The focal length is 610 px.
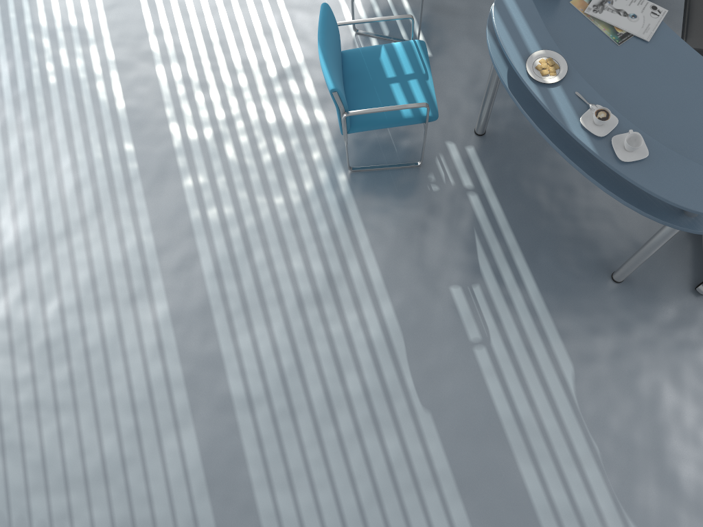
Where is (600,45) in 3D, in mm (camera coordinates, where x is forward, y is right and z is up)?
(2588, 1058, 926)

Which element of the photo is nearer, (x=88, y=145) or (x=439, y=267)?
(x=439, y=267)

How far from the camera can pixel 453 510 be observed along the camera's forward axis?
267 centimetres

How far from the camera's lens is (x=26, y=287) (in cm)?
313

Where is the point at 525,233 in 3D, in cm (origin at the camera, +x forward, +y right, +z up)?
(311, 89, 15)

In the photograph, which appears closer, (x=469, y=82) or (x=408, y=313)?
(x=408, y=313)

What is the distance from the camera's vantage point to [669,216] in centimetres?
230

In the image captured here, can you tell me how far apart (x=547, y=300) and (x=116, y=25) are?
118 inches

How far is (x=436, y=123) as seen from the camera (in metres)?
3.37

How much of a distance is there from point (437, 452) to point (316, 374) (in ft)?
2.18

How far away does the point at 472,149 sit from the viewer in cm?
330

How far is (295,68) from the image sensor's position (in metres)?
3.54

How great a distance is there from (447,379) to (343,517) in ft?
2.54

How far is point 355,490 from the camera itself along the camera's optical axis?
2713 millimetres

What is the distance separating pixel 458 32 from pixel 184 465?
2.79 meters

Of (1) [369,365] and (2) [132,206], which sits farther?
(2) [132,206]

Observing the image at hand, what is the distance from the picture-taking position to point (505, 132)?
3.33 meters

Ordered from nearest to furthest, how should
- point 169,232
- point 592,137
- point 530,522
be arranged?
1. point 592,137
2. point 530,522
3. point 169,232

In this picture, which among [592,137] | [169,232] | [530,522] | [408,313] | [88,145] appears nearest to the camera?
[592,137]

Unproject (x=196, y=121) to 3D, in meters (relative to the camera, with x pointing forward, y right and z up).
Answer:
(3.44, -0.87, 0.80)

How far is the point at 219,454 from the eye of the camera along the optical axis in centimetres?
279

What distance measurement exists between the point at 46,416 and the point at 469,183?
2398 mm

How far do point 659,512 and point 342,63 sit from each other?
99.9 inches
